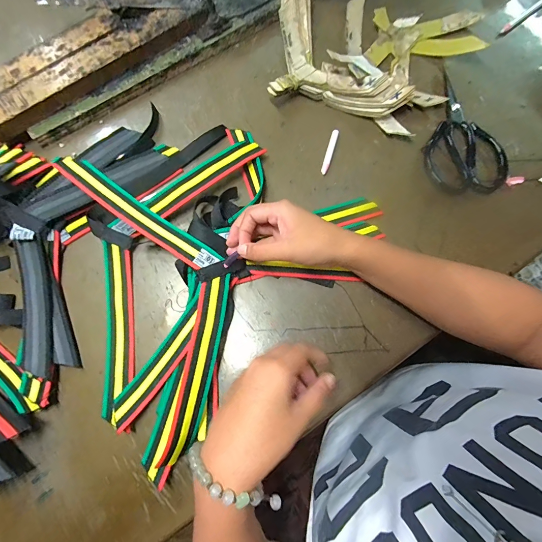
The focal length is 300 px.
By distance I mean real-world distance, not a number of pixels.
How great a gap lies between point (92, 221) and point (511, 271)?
0.502 metres

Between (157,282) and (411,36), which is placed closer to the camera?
(157,282)

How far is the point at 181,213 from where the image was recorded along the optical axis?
374 millimetres

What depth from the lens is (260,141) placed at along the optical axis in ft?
1.306

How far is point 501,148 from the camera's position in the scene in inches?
15.33

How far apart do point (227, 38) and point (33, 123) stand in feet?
0.913

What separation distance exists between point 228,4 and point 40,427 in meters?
0.589

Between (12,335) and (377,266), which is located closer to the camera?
(377,266)

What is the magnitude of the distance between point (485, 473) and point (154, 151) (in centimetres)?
44.8

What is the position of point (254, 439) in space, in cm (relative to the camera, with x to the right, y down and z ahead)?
(-1.2, 12.2, 21.7)

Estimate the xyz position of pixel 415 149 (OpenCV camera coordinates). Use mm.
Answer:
(191, -161, 397)

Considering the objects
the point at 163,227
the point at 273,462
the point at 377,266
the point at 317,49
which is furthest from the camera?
the point at 317,49

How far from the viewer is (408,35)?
0.434 m

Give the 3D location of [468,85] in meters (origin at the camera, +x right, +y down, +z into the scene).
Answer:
(0.275, -0.259, 0.417)

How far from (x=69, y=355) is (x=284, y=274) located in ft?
0.834

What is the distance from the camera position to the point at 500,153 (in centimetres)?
38.9

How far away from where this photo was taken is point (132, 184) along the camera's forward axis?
361 millimetres

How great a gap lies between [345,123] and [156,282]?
0.320 m

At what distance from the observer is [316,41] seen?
42.9cm

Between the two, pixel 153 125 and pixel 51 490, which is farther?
pixel 153 125

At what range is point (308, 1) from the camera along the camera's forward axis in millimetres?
424

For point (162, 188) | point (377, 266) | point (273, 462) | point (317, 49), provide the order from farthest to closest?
point (317, 49), point (162, 188), point (377, 266), point (273, 462)

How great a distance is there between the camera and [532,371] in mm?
254
